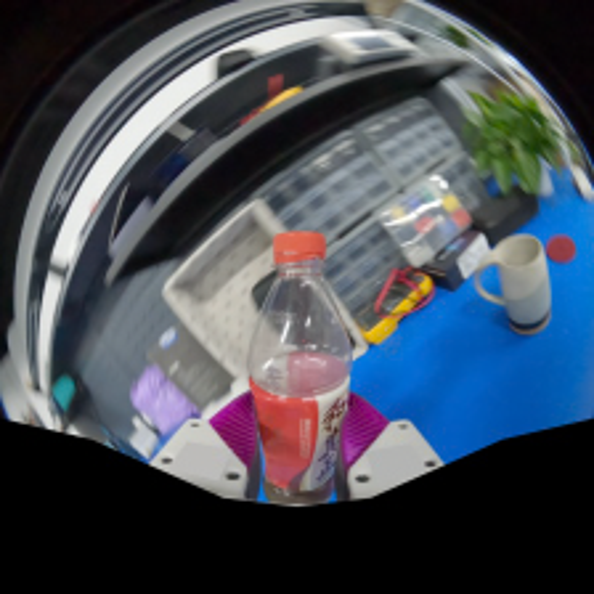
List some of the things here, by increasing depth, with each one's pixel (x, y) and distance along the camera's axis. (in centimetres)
- small black box: [462, 255]; 34.9 cm
- yellow multimeter: [401, 298]; 41.3 cm
- small black box: [176, 354]; 46.2 cm
- white plastic basket: [210, 293]; 47.4 cm
- purple cloth: [155, 393]; 47.8 cm

